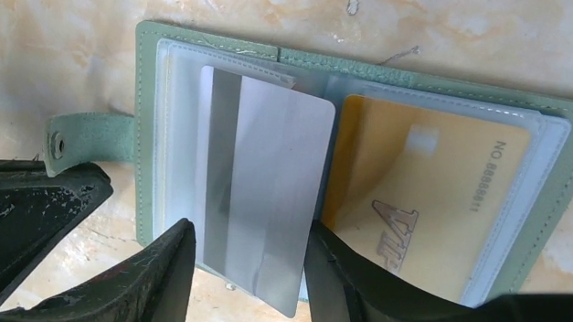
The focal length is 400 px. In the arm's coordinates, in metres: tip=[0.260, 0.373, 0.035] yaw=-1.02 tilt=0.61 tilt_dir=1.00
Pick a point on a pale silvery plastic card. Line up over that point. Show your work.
Pale silvery plastic card: pixel (266, 169)
Where the gripper would land: (251, 223)
Offset right in the picture ≈ 0.007 m
Offset up in the picture ≈ 0.023 m
Picture right, in the arm's axes = (cos(yaw), sin(yaw)) = (cos(-1.02), sin(-1.02)) = (0.523, -0.852)
Picture up, in the arm's axes = (-sin(yaw), cos(yaw)) = (0.852, 0.523)
Move = offset right * picture right + offset up * picture up = 0.007 * (0.523, -0.852) + 0.023 * (0.852, 0.523) = (0.023, 0.006) m
Target = tip + move = (0.260, 0.373) + (0.023, 0.006) = (0.283, 0.379) m
Distance to move = sqrt(0.023^2 + 0.006^2) = 0.024 m
Lined up to begin with (within 0.02 m)? 0.024 >= 0.02, so no
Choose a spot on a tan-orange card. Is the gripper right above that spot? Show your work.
Tan-orange card: pixel (421, 197)
Where the gripper would land: (251, 223)
Offset right in the picture ≈ 0.060 m
Offset up in the picture ≈ 0.016 m
Picture right, in the arm's axes = (cos(yaw), sin(yaw)) = (cos(-1.02), sin(-1.02)) = (0.523, -0.852)
Picture up, in the arm's axes = (-sin(yaw), cos(yaw)) = (0.852, 0.523)
Move = offset right * picture right + offset up * picture up = 0.060 * (0.523, -0.852) + 0.016 * (0.852, 0.523) = (0.045, -0.043) m
Target = tip + move = (0.260, 0.373) + (0.045, -0.043) = (0.305, 0.330) m
Distance to move = sqrt(0.045^2 + (-0.043)^2) = 0.062 m
Lined up (within 0.02 m)? 0.062 >= 0.02, so no
